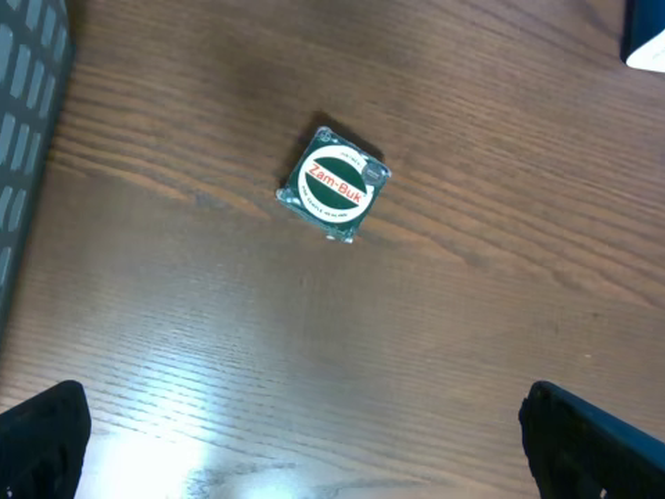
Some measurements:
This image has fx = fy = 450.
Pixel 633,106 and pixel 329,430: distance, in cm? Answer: 37.9cm.
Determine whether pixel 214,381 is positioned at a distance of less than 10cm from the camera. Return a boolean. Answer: False
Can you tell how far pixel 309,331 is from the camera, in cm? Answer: 34.9cm.
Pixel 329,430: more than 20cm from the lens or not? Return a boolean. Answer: True
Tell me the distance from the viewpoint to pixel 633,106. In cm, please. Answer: 40.5cm.
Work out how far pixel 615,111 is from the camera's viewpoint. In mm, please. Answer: 402mm.
